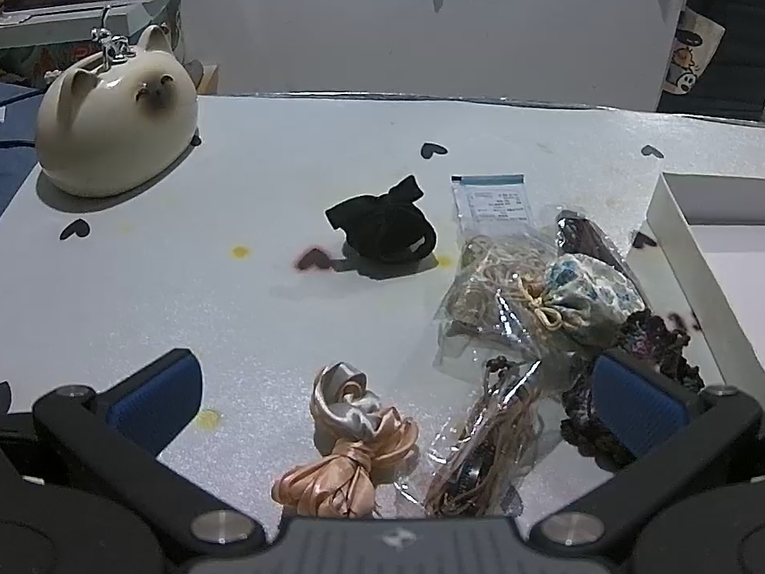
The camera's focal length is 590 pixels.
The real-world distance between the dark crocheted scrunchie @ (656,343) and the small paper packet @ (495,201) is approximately 22.7 centimetres.
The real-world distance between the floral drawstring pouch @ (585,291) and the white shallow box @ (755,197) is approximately 30.3 centimetres.
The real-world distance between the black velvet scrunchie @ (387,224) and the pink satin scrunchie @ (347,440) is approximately 18.2 centimetres.
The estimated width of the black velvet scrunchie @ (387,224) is 6.5 centimetres.
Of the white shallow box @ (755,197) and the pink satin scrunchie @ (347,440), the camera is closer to the pink satin scrunchie.
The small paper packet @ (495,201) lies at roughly 52.5 centimetres from the camera.
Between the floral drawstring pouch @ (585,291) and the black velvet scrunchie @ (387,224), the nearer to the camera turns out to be the floral drawstring pouch.
